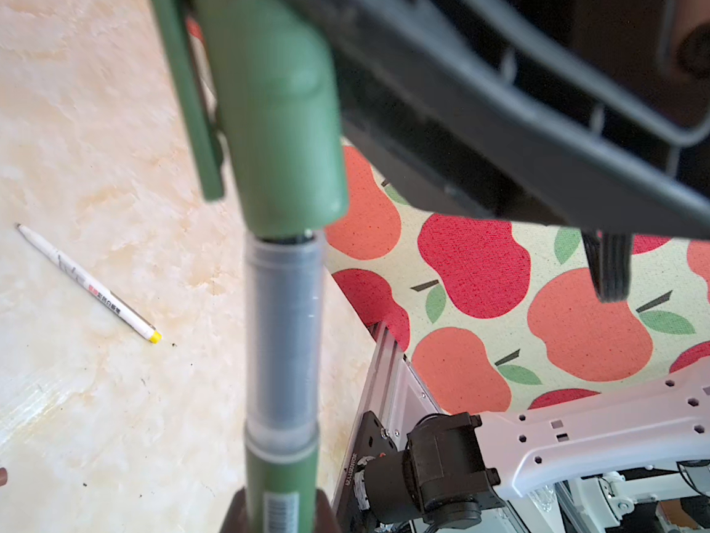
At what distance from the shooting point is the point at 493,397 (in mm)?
776

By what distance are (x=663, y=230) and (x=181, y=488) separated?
0.320 meters

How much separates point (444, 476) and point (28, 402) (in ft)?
1.154

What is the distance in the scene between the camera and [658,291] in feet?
2.190

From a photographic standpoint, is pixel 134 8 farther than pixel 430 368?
No

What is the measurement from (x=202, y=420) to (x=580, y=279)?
576 mm

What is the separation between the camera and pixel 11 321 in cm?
23.3

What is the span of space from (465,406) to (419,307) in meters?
0.199

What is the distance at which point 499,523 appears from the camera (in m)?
0.790

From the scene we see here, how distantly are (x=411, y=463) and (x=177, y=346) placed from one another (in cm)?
26.1

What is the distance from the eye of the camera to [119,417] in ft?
0.884

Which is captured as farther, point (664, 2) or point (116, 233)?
point (116, 233)

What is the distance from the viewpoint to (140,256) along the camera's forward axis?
1.142ft

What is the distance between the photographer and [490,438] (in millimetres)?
412

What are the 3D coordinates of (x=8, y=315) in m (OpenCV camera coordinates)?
(-0.225, 0.030, 0.232)

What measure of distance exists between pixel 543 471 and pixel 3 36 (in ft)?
1.954

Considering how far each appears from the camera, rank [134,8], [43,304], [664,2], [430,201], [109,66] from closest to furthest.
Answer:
1. [664,2]
2. [430,201]
3. [43,304]
4. [109,66]
5. [134,8]

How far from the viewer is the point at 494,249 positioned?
68.0 centimetres

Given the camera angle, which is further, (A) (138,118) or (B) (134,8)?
(B) (134,8)

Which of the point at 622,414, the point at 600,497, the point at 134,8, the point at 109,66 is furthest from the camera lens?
the point at 600,497

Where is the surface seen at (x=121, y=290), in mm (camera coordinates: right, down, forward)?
(-196, 19, 315)

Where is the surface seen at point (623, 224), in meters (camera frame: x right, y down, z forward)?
(0.041, -0.006, 0.075)

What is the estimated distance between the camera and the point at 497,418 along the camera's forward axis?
42.0cm
